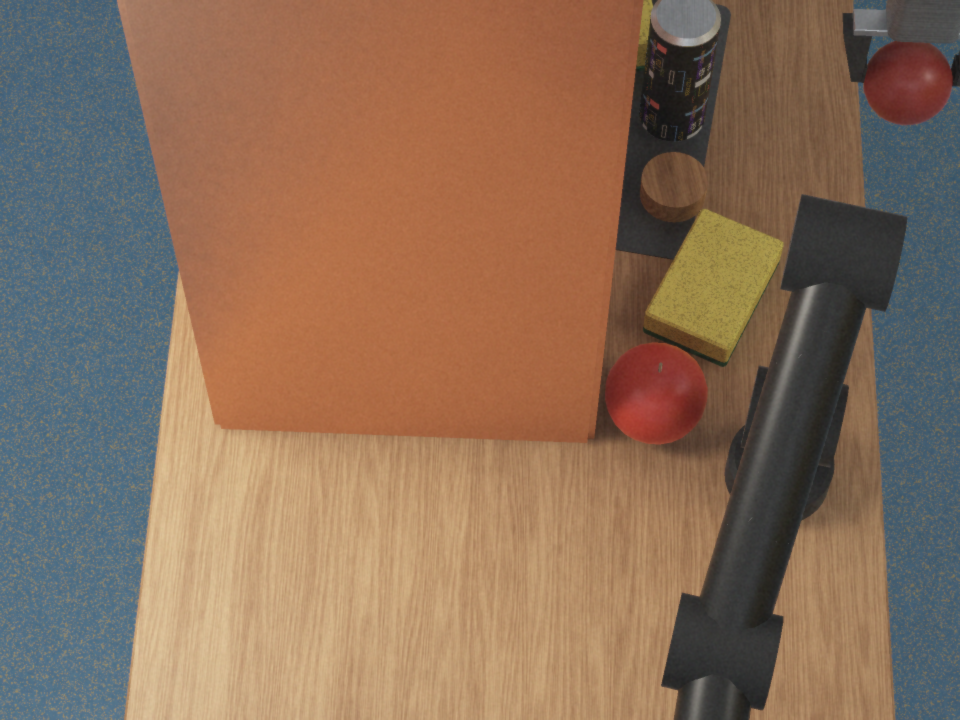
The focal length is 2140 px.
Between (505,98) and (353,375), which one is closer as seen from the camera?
(505,98)

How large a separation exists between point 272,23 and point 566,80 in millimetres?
166

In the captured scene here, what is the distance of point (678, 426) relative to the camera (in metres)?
1.55

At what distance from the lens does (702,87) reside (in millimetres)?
1662

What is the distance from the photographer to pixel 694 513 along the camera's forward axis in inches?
61.60

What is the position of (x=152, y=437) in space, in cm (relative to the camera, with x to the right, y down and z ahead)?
(-36.0, 8.5, 235.6)

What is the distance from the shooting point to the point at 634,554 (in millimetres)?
1549

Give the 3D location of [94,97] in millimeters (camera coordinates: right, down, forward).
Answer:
(-463, -315, 2576)

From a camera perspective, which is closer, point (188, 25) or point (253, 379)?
point (188, 25)

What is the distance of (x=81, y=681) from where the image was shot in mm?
2220

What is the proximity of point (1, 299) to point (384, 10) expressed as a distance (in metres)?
1.39

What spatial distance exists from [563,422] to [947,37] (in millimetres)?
390

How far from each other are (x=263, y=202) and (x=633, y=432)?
372 mm

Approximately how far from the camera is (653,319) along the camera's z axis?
161.3 centimetres

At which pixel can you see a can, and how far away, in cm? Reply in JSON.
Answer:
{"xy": [678, 68], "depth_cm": 163.0}

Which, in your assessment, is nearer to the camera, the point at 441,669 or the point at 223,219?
the point at 223,219

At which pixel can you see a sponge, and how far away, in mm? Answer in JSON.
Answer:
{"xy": [712, 287], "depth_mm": 1622}

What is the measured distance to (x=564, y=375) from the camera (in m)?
1.50

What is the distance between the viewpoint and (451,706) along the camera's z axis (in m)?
1.49
